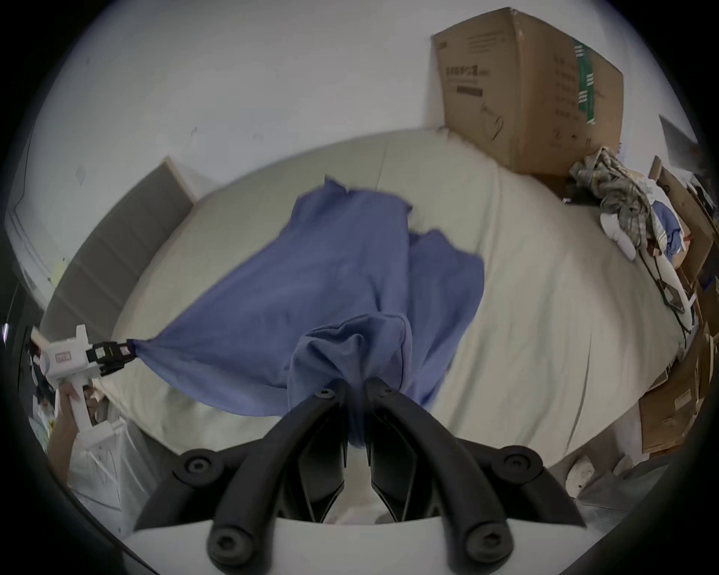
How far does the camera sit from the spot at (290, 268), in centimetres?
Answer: 34.6 centimetres
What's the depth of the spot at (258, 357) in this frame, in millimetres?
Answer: 270 millimetres
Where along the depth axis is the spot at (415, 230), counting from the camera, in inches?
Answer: 13.6 inches
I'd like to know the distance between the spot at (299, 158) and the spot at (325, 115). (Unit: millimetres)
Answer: 257 millimetres
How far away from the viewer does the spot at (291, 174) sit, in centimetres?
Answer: 68.0 centimetres
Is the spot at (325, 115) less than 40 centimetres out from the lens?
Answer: Nope
